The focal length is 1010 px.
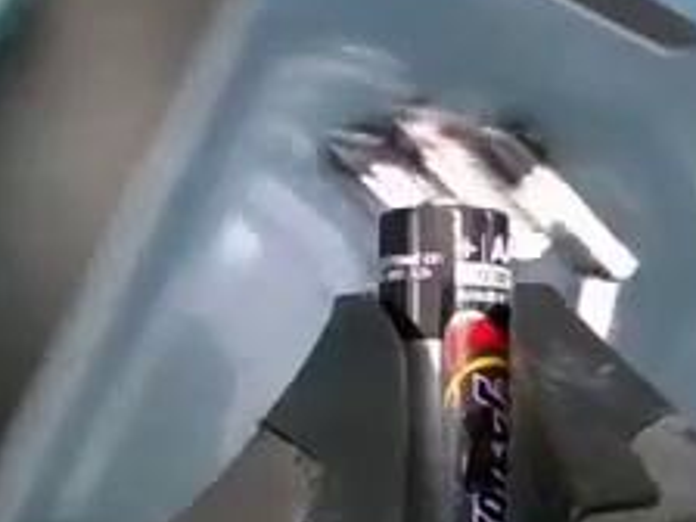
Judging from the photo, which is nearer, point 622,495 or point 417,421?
point 622,495

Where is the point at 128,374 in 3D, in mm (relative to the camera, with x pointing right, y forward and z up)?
(-53, 242, -27)

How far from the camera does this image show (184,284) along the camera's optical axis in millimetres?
248

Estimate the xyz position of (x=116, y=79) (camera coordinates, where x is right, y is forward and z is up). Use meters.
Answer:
(-0.059, 0.250, 0.046)

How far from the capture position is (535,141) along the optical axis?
0.27 metres

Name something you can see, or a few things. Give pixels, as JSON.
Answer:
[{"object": "silver-and-black cylindrical battery", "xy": [455, 427]}]

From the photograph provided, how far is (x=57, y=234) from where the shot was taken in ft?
0.80

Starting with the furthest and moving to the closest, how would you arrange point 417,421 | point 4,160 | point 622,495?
point 4,160 > point 417,421 > point 622,495

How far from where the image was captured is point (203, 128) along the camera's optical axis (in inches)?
10.04

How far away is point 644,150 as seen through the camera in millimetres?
271

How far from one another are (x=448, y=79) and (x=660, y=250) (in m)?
0.07

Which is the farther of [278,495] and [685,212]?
[685,212]

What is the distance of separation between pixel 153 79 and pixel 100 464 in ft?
0.31

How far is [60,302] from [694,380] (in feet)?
0.54

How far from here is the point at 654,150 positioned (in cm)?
27.0

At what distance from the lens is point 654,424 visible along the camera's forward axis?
7.5cm

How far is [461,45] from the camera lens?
26.0 cm

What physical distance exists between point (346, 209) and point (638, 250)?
82 millimetres
